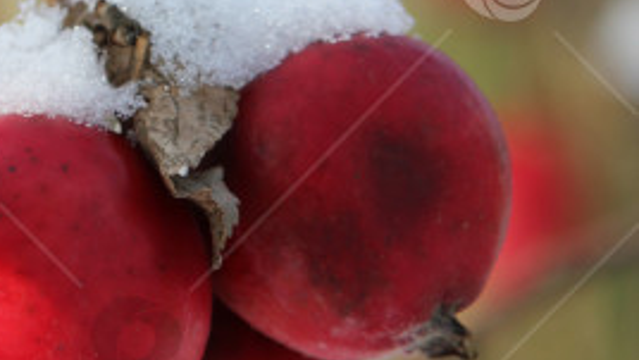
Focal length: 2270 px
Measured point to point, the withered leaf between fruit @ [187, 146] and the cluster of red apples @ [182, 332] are 15 mm apart.
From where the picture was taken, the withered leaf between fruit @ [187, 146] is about 184 mm away.
